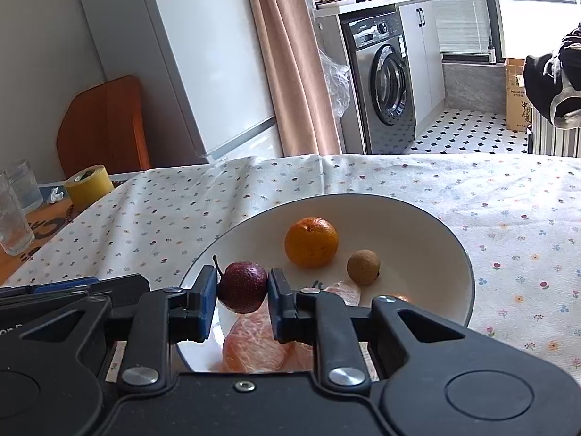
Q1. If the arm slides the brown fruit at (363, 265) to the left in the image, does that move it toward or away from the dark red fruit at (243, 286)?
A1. toward

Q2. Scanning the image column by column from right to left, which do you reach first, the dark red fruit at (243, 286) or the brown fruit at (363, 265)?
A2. the brown fruit

